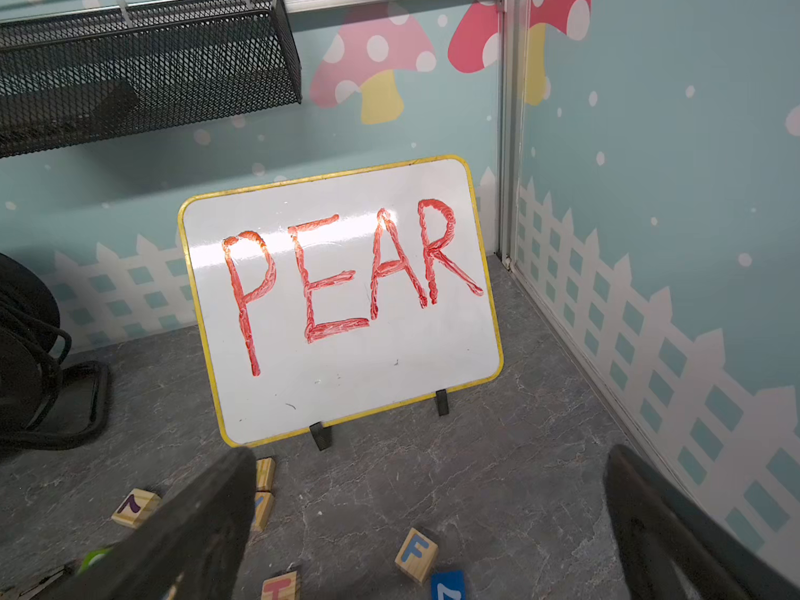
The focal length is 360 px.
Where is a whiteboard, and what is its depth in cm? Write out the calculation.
Position in the image: (341, 359)
Edge pixels: (199, 325), (487, 271)
Size in pixels = √((487 - 199)² + (325 - 271)²) = 293 px
Real size ≈ 35.2 cm
Distance = focal length × real size / size in pixels = 360 × 35.2 / 293 = 43.2 cm
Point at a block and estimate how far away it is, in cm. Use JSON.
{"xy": [419, 552], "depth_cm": 33.5}
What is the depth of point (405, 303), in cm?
45.4
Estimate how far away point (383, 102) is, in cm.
58.0
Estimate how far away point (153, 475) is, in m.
0.430
